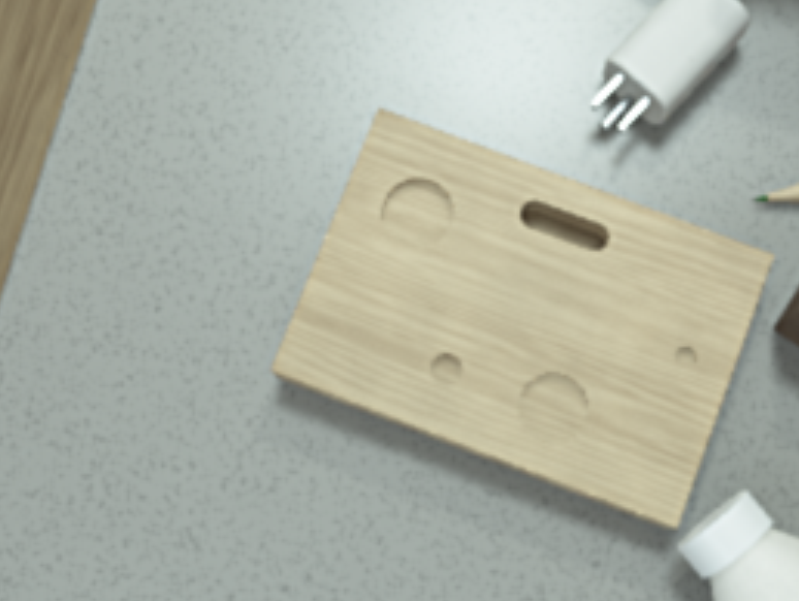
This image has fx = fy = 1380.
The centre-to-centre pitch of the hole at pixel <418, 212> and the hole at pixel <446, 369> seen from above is 56 millimetres.
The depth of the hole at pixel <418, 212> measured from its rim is 4 millimetres.
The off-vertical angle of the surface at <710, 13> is 88 deg.
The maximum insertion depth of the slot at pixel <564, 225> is 15 millimetres.
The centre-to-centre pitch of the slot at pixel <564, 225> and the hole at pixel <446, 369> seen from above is 65 millimetres.
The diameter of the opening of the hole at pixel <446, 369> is 11 millimetres.
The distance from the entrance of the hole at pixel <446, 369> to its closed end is 4 millimetres.
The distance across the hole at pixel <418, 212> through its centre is 25 millimetres.
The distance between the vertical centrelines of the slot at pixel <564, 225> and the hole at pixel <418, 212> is 52 millimetres.
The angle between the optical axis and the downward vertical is 10 deg.
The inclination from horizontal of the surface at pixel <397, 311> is 0 deg.
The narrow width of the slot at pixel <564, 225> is 11 millimetres.
